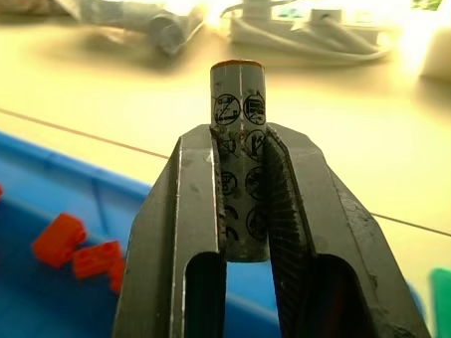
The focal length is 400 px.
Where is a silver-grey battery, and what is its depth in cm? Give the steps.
Location: (239, 119)
Edge pixels: (237, 61), (241, 260)
Apparent size = √((241 - 237)² + (260 - 61)²) = 199 px
Physical size ≈ 4.9 cm
Depth = focal length × physical size / apparent size = 400 × 4.9 / 199 = 9.8 cm
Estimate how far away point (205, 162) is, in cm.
7.7
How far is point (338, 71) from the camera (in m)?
0.41
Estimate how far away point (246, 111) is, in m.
0.09
